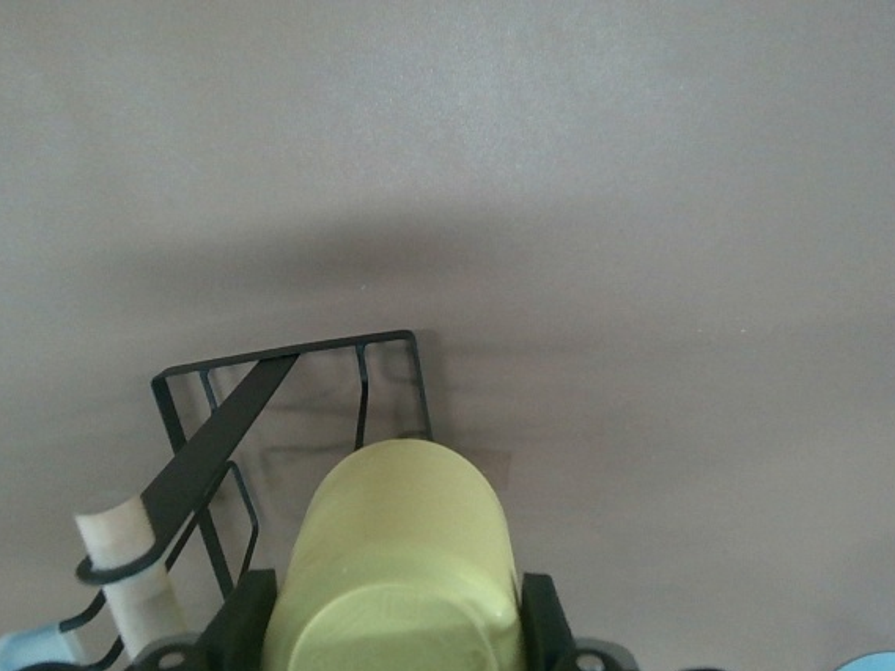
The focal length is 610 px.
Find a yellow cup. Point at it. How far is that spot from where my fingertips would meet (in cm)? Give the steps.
Where the fingertips would meet: at (402, 600), depth ≈ 16.4 cm
Yellow cup: at (400, 604), depth ≈ 12.5 cm
Ahead = object depth - fingertip depth = 12.5 - 16.4 = -3.9 cm
Right of the fingertips ≈ 0.2 cm
Down from the fingertips ≈ -1.4 cm
Straight-line distance = √(ahead² + right² + down²) = √((-3.9)² + 0.2² + (-1.4)²) = 4.1 cm
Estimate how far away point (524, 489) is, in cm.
32.9
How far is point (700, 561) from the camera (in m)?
0.346
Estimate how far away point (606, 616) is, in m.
0.357
